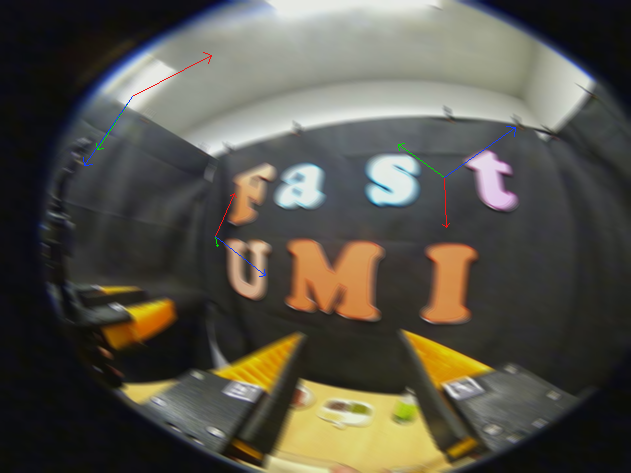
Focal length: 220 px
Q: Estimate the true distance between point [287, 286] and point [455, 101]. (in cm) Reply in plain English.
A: Between point [287, 286] and point [455, 101], the distance is 180.6 cm.
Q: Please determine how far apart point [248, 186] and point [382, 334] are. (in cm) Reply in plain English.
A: The distance of point [248, 186] from point [382, 334] is about 90.1 cm.
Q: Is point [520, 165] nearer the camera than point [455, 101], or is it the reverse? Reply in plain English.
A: Measured from the camera, the closer of point [520, 165] and point [455, 101] is point [520, 165].
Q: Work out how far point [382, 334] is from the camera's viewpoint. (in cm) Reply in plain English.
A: From where the picture was taken, point [382, 334] is about 62.5 cm away.
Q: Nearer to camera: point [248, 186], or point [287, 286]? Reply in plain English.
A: In the comparison between point [248, 186] and point [287, 286], the closer to the camera is point [287, 286].
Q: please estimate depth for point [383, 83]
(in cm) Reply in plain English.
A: Relative to the camera, point [383, 83] sits at a depth of 118.0 cm.
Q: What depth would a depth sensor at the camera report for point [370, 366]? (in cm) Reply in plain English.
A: The image puts point [370, 366] at a depth of 61.4 cm.
